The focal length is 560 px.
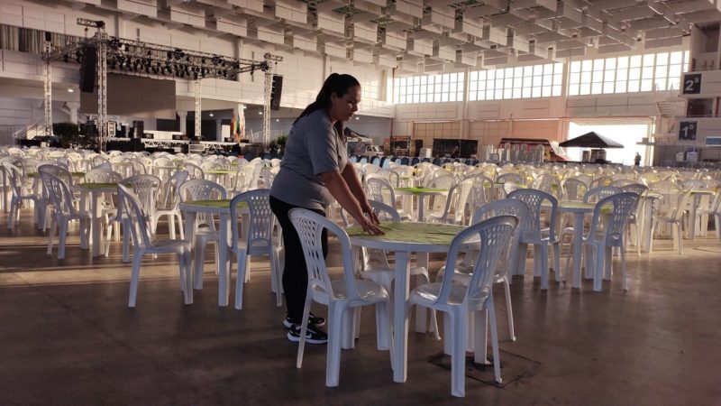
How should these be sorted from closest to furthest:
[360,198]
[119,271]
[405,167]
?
1. [360,198]
2. [119,271]
3. [405,167]

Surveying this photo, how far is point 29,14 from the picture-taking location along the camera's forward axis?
63.9ft

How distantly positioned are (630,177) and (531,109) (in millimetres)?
20322

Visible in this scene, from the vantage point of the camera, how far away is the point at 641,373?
2.87 m

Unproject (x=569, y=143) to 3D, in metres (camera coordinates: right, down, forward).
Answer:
(6.93, -1.96, 18.72)

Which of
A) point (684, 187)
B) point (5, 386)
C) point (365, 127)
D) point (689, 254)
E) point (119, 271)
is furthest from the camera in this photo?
point (365, 127)

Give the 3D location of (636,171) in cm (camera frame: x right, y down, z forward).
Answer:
(596, -67, 1216)

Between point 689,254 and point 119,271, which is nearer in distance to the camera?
point 119,271

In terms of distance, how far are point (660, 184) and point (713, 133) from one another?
15258 mm

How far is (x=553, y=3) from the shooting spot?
1510 centimetres

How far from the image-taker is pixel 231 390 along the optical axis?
2506 mm

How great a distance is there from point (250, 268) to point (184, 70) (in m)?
19.4

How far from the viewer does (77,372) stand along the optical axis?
104 inches

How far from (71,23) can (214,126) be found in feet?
52.0

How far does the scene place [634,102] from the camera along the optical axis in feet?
83.0

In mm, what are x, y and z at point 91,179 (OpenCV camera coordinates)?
(-2961, -253, 6203)

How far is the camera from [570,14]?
15.9 m

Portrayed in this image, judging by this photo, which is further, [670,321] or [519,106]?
[519,106]

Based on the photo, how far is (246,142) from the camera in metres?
25.0

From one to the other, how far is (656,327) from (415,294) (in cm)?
198

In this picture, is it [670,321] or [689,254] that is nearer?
[670,321]

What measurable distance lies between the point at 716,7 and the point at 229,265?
662 inches

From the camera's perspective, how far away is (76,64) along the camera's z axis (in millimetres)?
21688
